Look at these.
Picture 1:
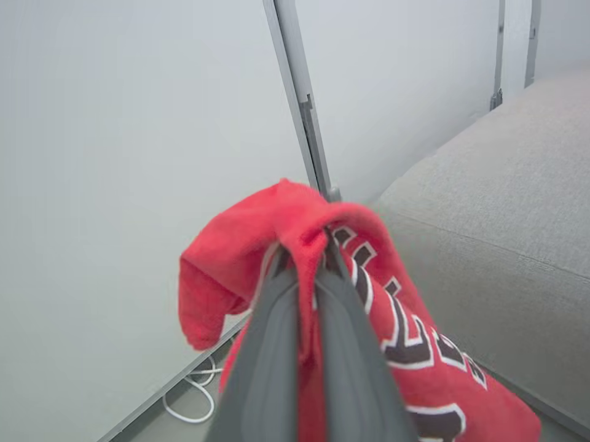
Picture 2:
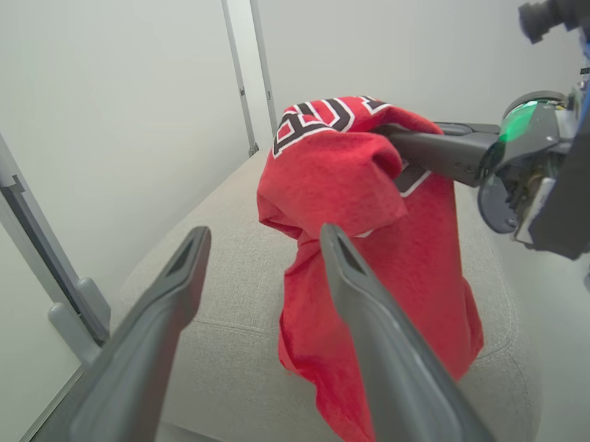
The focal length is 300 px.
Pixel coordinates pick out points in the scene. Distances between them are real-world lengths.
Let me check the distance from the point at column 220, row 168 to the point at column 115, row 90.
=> The distance is about 53.6 cm.
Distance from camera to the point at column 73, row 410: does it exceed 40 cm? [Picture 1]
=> yep
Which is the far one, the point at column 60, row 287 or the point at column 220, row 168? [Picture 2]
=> It would be the point at column 220, row 168.
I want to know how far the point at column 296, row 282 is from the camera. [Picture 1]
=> Maybe 7.6 cm.
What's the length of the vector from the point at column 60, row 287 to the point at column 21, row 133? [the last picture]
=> 31.8 cm or so.
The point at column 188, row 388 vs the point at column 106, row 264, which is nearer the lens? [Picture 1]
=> Pretty sure it's the point at column 106, row 264.
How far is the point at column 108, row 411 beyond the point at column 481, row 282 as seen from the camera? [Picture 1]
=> Estimated 20.1 cm.
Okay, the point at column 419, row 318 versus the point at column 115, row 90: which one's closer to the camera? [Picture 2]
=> The point at column 419, row 318.
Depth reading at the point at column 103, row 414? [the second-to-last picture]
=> It's roughly 58.7 cm from the lens.
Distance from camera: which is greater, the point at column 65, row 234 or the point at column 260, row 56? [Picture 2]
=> The point at column 260, row 56 sits farther back.
